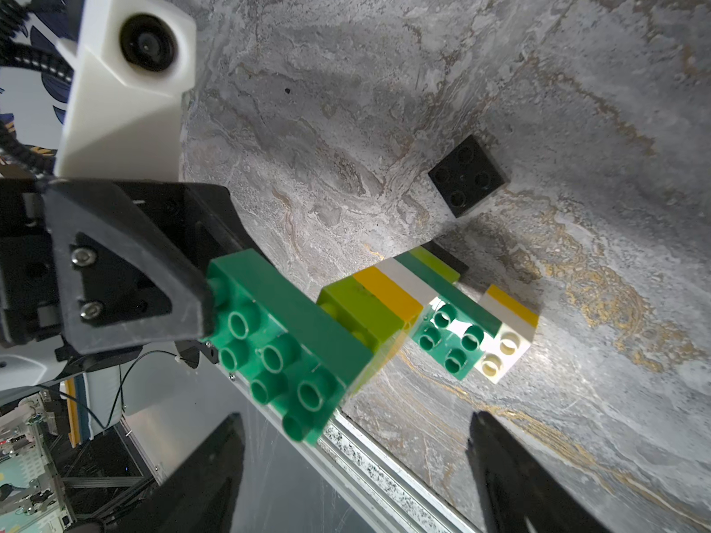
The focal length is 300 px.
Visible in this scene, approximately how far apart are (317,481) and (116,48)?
0.378 meters

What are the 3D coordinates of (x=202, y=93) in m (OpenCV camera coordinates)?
(-0.166, -0.176, 0.325)

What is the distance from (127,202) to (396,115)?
16.4cm

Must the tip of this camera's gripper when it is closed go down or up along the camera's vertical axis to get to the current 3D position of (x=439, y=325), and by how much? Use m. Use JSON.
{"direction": "up", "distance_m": 0.021}

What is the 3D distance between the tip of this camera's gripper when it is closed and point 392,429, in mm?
190

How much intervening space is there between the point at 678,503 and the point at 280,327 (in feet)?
0.745

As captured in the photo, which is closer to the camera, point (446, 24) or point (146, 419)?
point (446, 24)

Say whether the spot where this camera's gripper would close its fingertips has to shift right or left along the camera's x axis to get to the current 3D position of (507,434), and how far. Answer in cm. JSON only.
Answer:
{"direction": "right", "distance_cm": 3.9}

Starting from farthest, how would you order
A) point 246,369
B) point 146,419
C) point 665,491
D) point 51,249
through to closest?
1. point 146,419
2. point 665,491
3. point 51,249
4. point 246,369

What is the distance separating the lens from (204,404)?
1.563 feet

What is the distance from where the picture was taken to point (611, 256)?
0.500 ft

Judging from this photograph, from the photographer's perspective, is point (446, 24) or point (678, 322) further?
point (446, 24)

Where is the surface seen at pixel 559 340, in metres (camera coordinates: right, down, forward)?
(0.120, 0.040, 0.174)

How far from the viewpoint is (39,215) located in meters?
0.130

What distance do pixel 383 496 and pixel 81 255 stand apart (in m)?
0.300

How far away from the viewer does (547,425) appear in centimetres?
18.8

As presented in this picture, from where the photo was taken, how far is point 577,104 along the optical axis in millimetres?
148

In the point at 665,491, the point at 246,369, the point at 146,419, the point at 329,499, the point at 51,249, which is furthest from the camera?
the point at 146,419

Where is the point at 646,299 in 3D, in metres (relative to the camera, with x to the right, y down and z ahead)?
(0.147, 0.016, 0.148)

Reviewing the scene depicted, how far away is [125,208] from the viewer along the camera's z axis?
0.380 feet

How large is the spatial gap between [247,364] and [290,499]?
0.362m

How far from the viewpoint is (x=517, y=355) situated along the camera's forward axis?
6.04 inches

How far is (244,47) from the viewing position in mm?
276

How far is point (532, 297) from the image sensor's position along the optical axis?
178mm

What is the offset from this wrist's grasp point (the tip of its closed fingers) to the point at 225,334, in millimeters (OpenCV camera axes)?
(-47, -27, 8)

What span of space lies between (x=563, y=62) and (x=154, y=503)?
8.78 inches

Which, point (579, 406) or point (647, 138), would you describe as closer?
point (647, 138)
